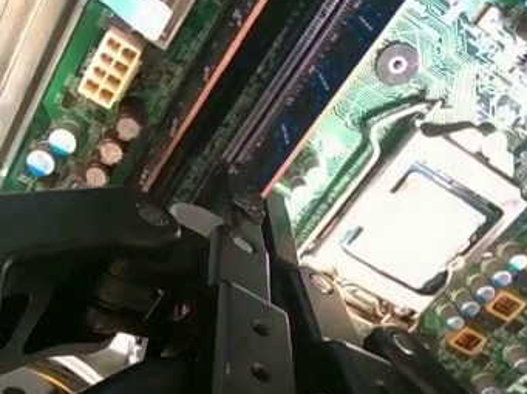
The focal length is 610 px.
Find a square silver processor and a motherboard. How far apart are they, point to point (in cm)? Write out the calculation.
Square silver processor: pixel (427, 215), depth: about 18.9 cm
Motherboard: pixel (489, 156), depth: about 18.1 cm
Gap in the image plane: about 2.3 cm
Depth gap = 18.9 - 18.1 = 0.8 cm
Total distance = sqrt(gap in the image plane^2 + depth gap^2) = sqrt(2.3^2 + 0.8^2) = 2.4 cm
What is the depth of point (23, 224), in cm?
9.1
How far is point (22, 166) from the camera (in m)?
0.186
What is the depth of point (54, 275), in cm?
9.3
